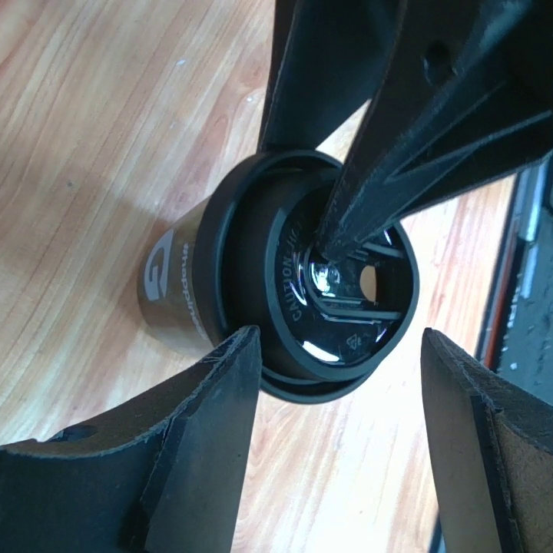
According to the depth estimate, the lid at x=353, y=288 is 173mm from the camera.
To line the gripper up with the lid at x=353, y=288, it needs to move 4mm right.
